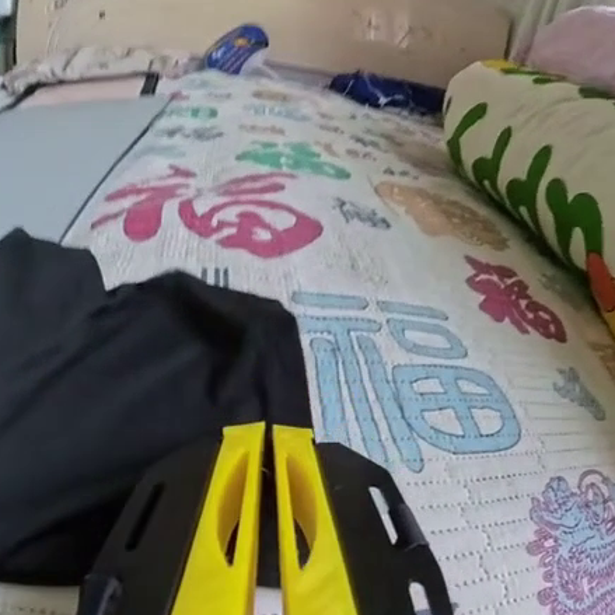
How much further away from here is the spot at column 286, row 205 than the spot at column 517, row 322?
Around 11.6 centimeters deeper.
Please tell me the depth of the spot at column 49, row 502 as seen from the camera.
It's roughly 22.8 centimeters from the lens.
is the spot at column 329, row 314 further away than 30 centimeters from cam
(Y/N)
Y
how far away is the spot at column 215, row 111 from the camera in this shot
The spot at column 215, row 111 sits about 137.1 centimeters away.
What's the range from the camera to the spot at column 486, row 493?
I'd say 33.8 centimeters.
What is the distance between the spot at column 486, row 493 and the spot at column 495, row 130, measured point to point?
Straight line: 111.8 centimeters.
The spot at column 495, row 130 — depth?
Approximately 110.7 centimeters.
